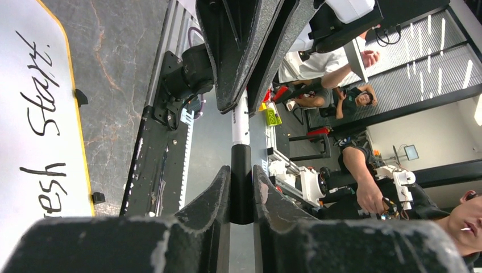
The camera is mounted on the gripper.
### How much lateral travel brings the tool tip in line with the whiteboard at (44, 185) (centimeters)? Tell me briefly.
20.5 cm left, more or less.

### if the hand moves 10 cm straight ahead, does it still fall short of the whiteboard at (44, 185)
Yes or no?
No.

